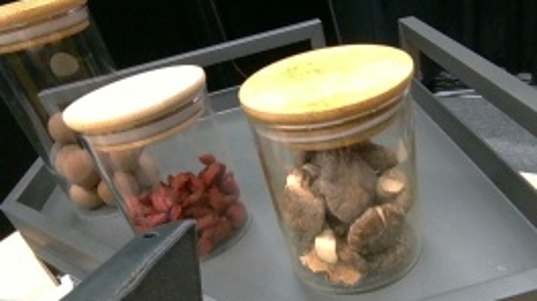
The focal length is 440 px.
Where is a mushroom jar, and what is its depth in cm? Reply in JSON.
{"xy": [326, 102], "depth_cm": 14.7}
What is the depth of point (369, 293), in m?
0.194
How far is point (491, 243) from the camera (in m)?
0.206
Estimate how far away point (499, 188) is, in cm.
23.4
